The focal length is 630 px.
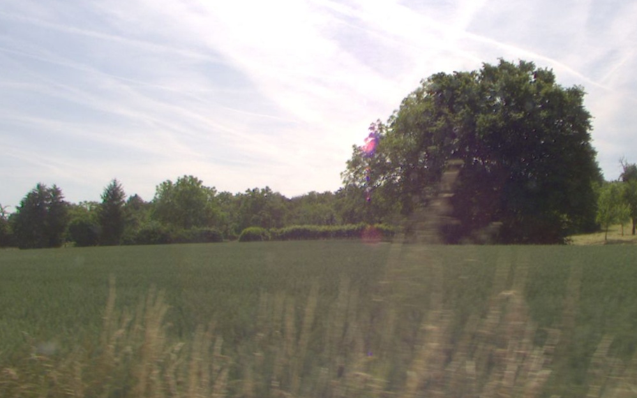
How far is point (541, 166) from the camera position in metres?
38.8

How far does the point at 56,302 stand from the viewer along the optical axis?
328 inches

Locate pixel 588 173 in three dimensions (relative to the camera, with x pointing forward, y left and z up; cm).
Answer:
(3964, -1745, 160)

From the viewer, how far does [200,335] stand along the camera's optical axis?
5.43 meters

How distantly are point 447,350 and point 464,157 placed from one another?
1618 inches

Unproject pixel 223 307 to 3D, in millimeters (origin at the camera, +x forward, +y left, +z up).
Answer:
(6830, 1020, -1136)

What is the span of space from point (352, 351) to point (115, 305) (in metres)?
4.13

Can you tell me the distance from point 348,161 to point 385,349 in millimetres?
50560

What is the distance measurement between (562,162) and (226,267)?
31.3 meters

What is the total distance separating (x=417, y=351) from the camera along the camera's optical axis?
454cm

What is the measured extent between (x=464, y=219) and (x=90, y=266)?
96.5 feet

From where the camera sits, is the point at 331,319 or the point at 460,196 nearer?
the point at 331,319

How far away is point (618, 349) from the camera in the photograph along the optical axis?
12.2 ft

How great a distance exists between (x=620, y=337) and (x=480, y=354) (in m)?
0.97

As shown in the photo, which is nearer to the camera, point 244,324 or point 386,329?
point 386,329

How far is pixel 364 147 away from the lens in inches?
2089

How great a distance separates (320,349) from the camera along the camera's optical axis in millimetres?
4748

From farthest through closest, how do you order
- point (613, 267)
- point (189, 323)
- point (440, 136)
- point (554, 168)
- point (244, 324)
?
point (440, 136) > point (554, 168) > point (613, 267) > point (189, 323) > point (244, 324)

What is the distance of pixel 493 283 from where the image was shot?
28.2 ft

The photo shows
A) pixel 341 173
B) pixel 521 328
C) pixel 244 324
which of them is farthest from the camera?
pixel 341 173

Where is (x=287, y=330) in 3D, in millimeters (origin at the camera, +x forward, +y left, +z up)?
(5307, 261, -1081)

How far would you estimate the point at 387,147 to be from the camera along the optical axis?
4771 cm

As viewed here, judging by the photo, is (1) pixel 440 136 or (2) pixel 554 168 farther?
(1) pixel 440 136
